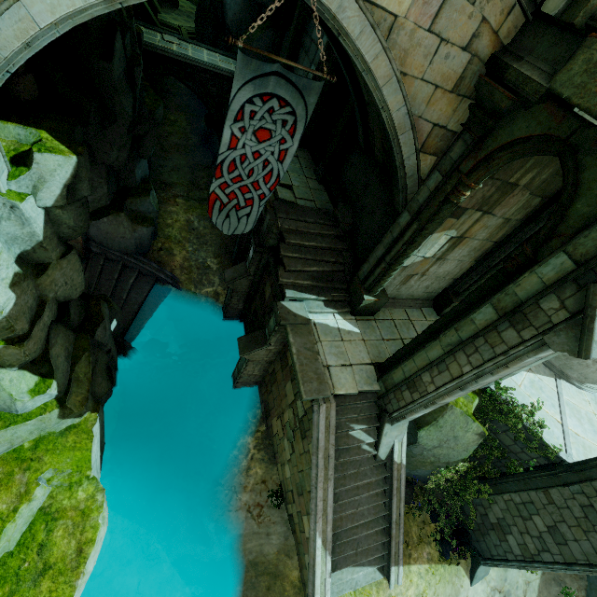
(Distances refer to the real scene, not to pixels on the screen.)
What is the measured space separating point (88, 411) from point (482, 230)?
12404 millimetres

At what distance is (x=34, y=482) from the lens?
21.9 ft

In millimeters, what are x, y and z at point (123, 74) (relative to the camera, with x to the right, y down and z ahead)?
(-5086, -6523, 8680)

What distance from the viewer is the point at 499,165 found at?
6.08 metres

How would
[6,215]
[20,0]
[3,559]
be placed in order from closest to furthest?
[20,0]
[6,215]
[3,559]

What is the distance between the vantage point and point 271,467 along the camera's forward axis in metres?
10.5

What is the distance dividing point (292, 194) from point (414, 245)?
17.6 ft

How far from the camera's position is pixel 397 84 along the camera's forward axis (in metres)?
5.85

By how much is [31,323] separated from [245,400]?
312 inches

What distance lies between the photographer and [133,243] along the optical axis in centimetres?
1312

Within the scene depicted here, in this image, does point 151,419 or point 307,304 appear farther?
point 151,419

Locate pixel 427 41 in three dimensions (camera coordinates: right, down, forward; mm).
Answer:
(2369, -4712, 5473)

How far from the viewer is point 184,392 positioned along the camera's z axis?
12211 mm

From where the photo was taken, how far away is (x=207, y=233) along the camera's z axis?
16234mm

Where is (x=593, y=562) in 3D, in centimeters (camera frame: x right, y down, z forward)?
(733, 657, 741)

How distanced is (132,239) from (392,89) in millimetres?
11581

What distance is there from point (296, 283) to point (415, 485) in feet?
28.6

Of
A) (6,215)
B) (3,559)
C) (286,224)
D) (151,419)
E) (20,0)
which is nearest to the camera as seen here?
(20,0)

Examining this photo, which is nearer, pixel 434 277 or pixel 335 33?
pixel 335 33

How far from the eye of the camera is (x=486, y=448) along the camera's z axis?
10.8 metres

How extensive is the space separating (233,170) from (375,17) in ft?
12.4

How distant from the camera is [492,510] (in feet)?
31.9

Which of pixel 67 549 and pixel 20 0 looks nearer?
pixel 20 0
